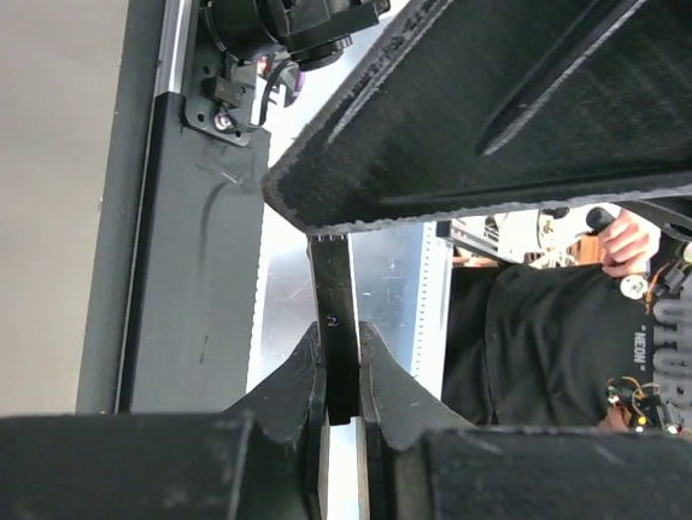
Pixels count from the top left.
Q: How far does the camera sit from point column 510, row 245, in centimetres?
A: 108.9 cm.
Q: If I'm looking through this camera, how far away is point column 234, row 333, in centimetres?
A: 42.7 cm.
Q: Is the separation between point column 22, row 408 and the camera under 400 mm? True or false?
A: True.
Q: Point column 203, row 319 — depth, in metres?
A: 0.398 m.
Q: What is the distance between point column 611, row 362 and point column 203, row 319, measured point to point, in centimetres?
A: 92.8 cm.
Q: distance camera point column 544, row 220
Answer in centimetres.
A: 108.2 cm.
